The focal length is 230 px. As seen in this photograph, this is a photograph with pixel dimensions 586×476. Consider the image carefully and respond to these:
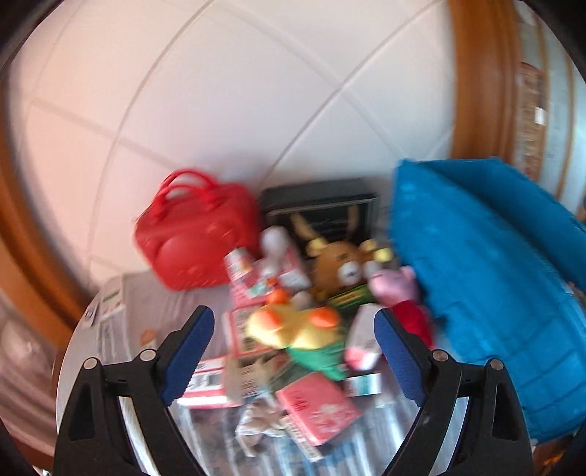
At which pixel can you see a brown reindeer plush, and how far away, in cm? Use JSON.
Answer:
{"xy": [338, 265], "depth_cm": 45.0}

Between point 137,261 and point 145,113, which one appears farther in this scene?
point 137,261

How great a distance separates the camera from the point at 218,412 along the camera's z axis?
0.314 metres

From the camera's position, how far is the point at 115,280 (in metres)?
0.592

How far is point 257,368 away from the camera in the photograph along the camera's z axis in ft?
1.124

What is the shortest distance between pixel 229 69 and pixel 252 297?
52.1cm

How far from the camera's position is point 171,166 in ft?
1.587

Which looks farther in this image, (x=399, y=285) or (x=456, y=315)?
(x=399, y=285)

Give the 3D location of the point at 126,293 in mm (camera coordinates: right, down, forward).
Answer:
(-515, 144, 555)

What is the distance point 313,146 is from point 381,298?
0.417 m

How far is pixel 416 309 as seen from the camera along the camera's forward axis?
34.9 centimetres

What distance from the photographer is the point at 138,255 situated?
59.3 centimetres

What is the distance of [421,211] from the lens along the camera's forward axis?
338 mm

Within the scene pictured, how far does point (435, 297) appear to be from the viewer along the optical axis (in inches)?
13.58

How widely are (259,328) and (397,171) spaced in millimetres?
370

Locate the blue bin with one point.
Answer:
[487, 278]

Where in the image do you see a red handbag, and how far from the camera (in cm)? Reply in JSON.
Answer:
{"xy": [197, 234], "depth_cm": 42.0}

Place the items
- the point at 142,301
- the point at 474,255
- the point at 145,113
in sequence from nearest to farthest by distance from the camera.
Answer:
1. the point at 474,255
2. the point at 145,113
3. the point at 142,301

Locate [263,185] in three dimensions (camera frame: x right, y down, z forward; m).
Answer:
(-0.076, -0.166, 0.592)

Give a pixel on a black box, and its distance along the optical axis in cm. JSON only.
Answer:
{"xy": [318, 204], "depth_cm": 50.3}

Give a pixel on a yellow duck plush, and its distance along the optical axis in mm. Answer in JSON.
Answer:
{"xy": [293, 329], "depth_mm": 330}

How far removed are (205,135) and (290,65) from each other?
0.886 ft
